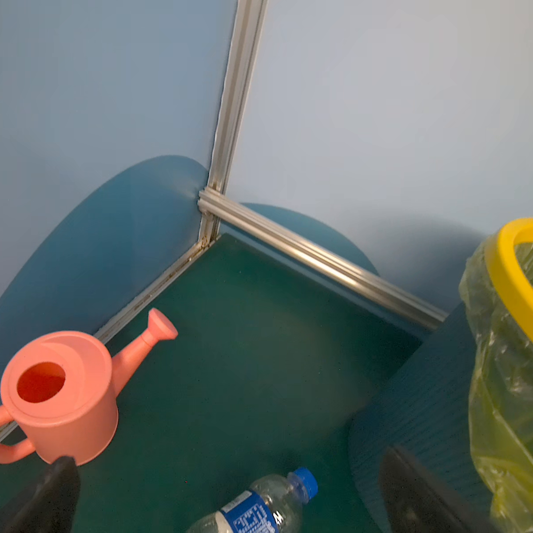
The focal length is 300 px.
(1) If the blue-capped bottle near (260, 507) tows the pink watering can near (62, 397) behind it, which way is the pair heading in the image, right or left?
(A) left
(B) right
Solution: (B) right
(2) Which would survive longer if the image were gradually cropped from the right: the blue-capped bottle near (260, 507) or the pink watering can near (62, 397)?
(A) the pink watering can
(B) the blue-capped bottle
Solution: (A) the pink watering can
